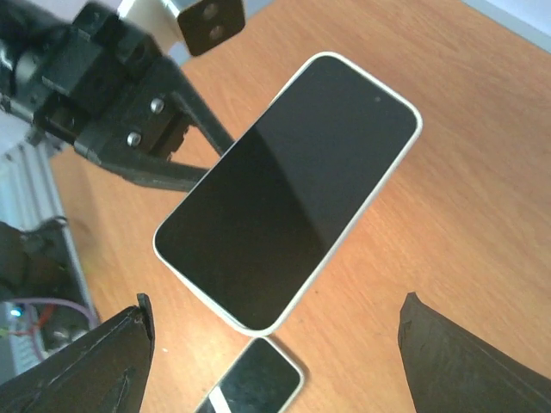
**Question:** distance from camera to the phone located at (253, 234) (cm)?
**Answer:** 16.0 centimeters

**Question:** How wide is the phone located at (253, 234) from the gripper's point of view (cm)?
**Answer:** 7.2 centimeters

